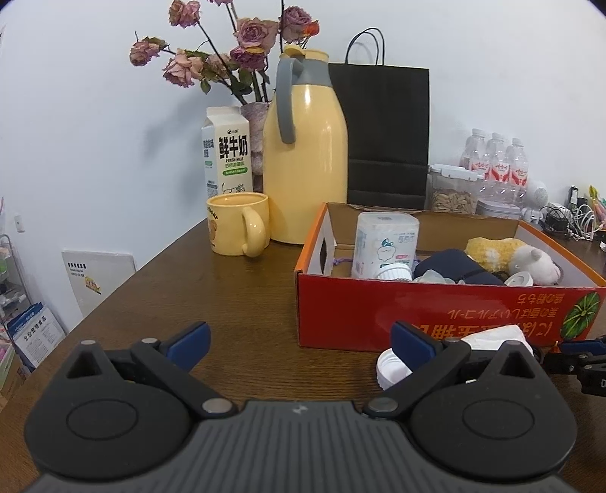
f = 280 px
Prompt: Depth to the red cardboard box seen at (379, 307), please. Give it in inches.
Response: 7.8

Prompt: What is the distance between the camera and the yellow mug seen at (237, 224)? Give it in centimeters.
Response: 38.7

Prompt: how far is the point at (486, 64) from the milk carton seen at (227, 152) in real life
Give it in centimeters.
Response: 67.0

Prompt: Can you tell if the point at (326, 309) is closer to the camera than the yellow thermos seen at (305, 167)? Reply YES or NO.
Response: YES

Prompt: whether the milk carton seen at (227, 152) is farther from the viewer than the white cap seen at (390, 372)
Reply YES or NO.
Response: YES

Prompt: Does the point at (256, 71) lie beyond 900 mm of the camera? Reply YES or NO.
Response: NO

